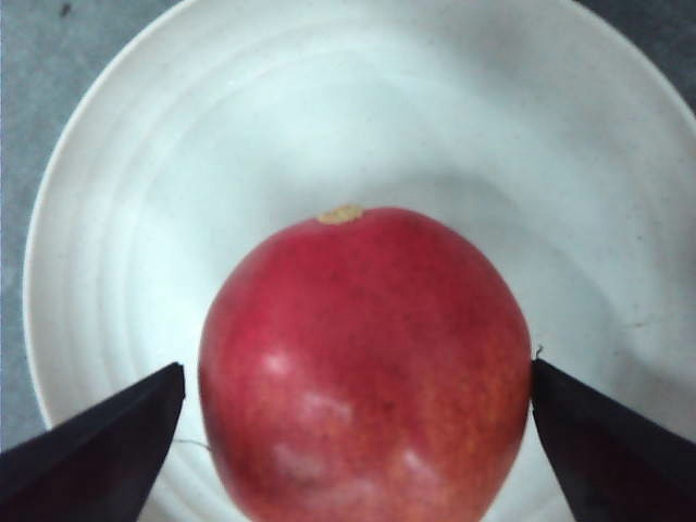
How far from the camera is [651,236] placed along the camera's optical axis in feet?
0.478

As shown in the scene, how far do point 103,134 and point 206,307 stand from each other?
0.063 metres

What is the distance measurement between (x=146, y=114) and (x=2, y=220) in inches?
2.67

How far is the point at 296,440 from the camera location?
8.5 centimetres

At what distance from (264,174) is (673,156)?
0.122 meters

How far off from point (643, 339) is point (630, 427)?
0.070 meters

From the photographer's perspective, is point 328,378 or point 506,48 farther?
point 506,48

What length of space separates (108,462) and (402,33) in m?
0.136

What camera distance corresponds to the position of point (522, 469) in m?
0.151

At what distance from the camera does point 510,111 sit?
0.488 ft

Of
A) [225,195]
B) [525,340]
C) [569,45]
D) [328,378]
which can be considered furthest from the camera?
[225,195]

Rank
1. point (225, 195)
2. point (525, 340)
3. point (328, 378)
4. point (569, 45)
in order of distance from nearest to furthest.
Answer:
1. point (328, 378)
2. point (525, 340)
3. point (569, 45)
4. point (225, 195)

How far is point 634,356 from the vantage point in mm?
149

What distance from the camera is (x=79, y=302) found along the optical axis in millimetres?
163

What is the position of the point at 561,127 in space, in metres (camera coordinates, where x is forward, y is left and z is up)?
(0.147, -0.061, 0.039)

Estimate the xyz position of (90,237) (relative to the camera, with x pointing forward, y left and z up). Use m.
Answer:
(0.163, 0.088, 0.007)

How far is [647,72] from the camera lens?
5.20 inches

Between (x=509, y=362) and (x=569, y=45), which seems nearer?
(x=509, y=362)

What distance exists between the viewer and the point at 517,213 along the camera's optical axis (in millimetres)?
151

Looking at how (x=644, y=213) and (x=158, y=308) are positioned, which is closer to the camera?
(x=644, y=213)

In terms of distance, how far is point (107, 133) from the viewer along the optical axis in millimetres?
155

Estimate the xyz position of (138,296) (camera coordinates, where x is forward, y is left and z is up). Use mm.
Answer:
(172, 76, -13)

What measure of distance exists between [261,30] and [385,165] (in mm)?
58
